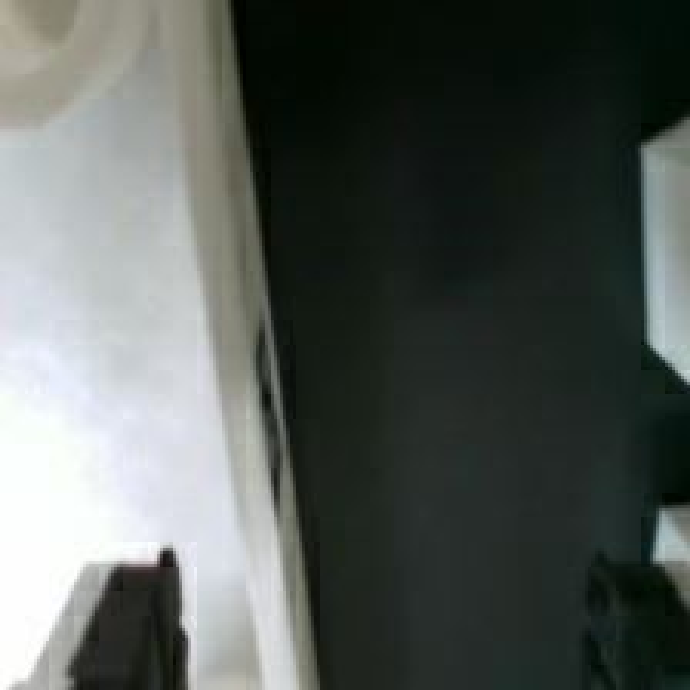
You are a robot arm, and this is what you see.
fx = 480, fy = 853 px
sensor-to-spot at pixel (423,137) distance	10.6 cm
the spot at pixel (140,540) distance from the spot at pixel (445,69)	9.2 cm
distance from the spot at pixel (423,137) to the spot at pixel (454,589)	7.0 cm
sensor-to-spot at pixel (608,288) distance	12.0 cm
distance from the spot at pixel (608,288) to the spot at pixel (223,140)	9.5 cm
